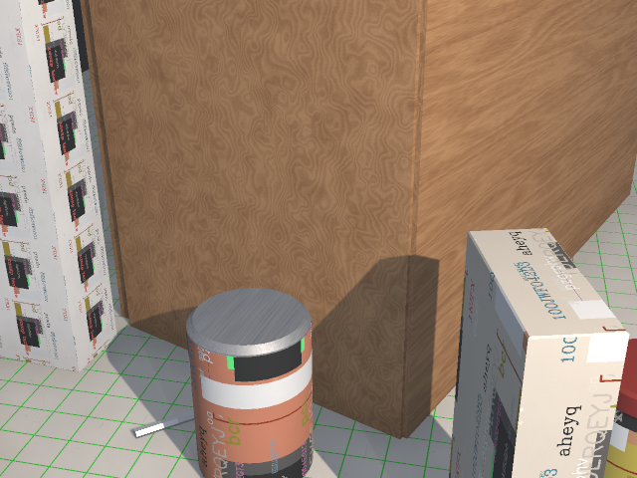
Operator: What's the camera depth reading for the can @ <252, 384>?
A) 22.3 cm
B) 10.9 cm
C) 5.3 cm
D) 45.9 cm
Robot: D) 45.9 cm
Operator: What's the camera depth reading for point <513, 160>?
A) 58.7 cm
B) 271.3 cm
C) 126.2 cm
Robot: A) 58.7 cm
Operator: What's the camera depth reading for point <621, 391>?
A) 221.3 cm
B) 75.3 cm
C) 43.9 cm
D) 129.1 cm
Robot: C) 43.9 cm
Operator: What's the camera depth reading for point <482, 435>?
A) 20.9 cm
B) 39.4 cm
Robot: B) 39.4 cm
